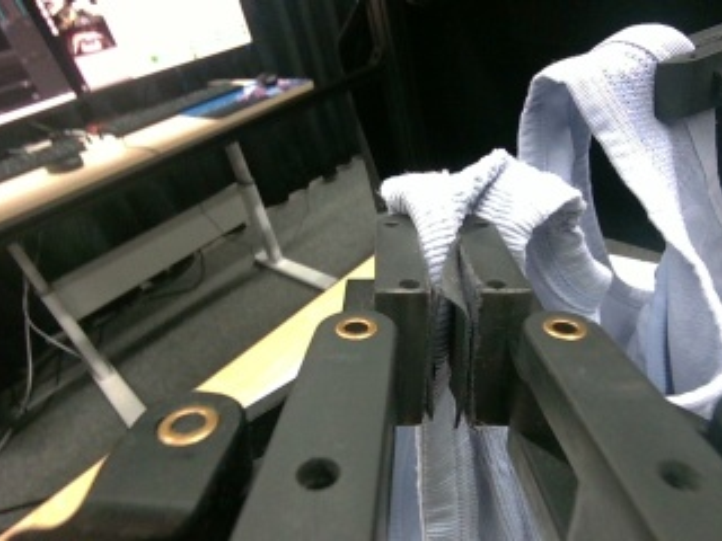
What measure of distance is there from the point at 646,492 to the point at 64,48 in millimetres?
1755

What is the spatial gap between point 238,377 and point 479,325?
0.547 m

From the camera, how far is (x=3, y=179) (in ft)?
4.165

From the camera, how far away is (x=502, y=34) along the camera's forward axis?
1.258m

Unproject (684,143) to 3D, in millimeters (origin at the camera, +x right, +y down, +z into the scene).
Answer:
(133, -52, 191)

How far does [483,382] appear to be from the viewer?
0.082 metres

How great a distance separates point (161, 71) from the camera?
161.8 cm

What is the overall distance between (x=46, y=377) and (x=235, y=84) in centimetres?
119.1

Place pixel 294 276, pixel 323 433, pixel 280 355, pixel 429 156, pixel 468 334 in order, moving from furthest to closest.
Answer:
1. pixel 294 276
2. pixel 429 156
3. pixel 280 355
4. pixel 468 334
5. pixel 323 433

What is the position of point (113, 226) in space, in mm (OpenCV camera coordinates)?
(-905, -162, 1867)

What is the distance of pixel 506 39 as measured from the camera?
49.39 inches

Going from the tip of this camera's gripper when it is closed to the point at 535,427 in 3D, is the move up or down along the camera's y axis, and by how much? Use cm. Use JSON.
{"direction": "down", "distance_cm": 2.2}

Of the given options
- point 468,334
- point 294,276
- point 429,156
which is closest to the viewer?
point 468,334

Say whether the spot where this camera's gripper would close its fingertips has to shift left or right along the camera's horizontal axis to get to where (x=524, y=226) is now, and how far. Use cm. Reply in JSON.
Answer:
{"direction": "right", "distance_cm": 2.0}

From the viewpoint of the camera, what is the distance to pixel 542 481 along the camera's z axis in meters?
0.069

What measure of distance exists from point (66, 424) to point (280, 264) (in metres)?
0.911

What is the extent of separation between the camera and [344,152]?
280.1 centimetres

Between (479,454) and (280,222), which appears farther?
(280,222)

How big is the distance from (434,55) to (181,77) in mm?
877

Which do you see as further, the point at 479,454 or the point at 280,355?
the point at 280,355

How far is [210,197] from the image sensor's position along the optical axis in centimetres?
195.5

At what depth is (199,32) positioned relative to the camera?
5.460ft

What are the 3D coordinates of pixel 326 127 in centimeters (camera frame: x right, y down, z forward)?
(-18.4, -77.4, 266.8)

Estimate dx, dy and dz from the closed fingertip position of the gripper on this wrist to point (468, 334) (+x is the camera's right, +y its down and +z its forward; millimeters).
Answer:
(1, 9, -25)

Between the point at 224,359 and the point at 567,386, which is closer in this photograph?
the point at 567,386

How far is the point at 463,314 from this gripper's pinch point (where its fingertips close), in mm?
23

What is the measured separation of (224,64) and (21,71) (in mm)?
871
